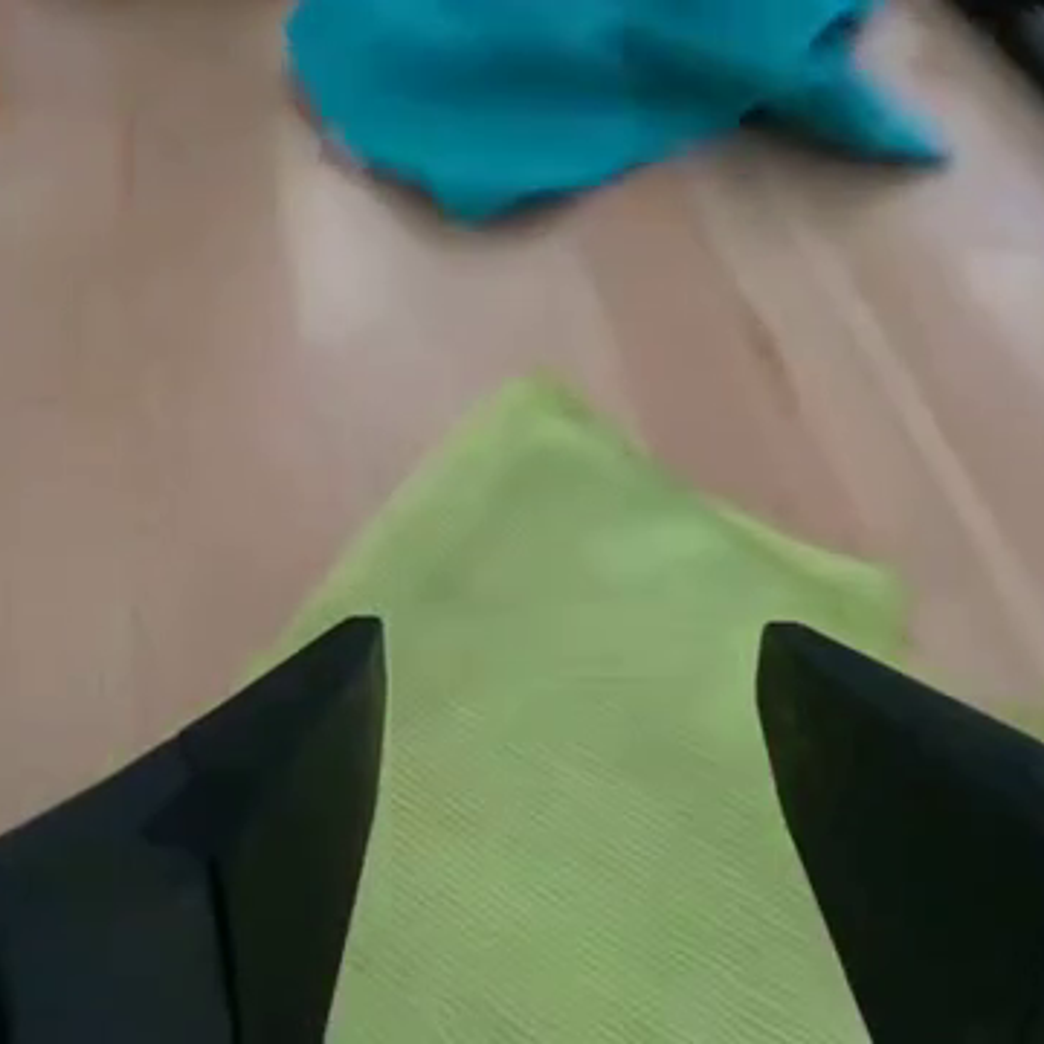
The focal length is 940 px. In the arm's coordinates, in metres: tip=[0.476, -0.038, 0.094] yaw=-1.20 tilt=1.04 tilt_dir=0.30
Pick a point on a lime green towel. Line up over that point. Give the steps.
Lime green towel: at (584, 909)
Going straight down, the gripper lands at: (471, 937)
Offset right in the picture ≈ 0.024 m
Offset up in the picture ≈ 0.006 m
Picture right, in the arm's axes = (cos(yaw), sin(yaw)) = (cos(-1.20), sin(-1.20)) = (0.362, -0.932)
Picture up, in the arm's axes = (-sin(yaw), cos(yaw)) = (0.932, 0.362)
Move = offset right × picture right + offset up × picture up = 0.024 × (0.362, -0.932) + 0.006 × (0.932, 0.362) = (0.014, -0.020) m
New position = tip + move = (0.476, -0.038) + (0.014, -0.020) = (0.490, -0.058) m
Length of the move = √(0.014² + (-0.020)²) = 0.024 m
Lined up before the move (within 0.02 m)? 0.024 ≥ 0.02, so no
